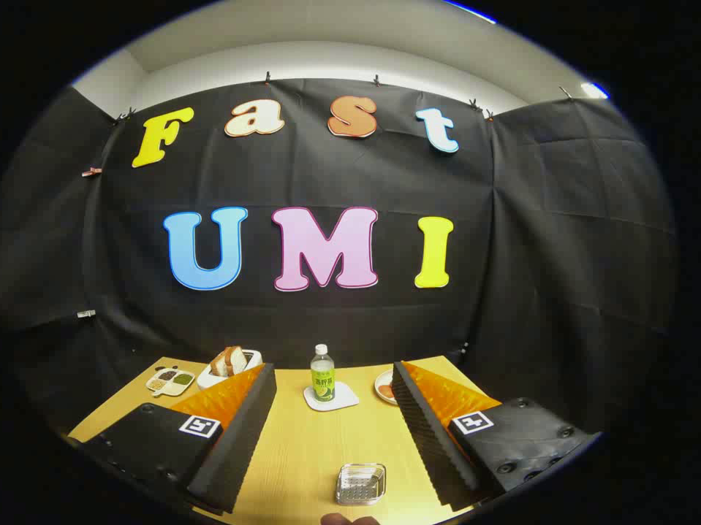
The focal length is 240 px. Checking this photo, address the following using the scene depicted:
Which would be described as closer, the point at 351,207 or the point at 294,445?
the point at 294,445

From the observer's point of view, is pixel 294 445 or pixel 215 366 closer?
pixel 294 445

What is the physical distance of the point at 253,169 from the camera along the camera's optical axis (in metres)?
0.734

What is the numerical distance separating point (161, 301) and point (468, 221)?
4.213 feet

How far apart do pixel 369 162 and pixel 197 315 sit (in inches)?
35.75

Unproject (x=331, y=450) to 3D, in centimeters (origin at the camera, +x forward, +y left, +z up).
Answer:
(36.3, 3.3, -47.1)

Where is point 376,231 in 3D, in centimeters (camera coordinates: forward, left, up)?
(81.8, -9.1, 12.5)

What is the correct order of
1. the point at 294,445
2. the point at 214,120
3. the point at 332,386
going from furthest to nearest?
the point at 214,120
the point at 332,386
the point at 294,445

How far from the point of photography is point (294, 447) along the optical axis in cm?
36.7

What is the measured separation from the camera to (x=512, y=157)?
2.603 feet

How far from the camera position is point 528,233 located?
2.490 feet

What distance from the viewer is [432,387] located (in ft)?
0.341

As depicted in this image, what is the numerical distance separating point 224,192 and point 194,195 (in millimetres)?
125

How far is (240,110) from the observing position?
705mm

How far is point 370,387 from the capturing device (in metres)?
0.655

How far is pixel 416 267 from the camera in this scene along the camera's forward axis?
0.856 meters

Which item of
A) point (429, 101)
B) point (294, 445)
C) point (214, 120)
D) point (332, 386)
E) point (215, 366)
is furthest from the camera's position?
point (429, 101)

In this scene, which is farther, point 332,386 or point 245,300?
point 245,300

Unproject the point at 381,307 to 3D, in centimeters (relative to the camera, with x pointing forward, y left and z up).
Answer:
(84.9, -11.5, -18.7)

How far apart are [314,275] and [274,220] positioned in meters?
0.254

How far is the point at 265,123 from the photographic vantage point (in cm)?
72.8

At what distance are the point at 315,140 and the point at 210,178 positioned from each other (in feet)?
1.355

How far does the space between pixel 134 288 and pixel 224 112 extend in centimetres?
92.5
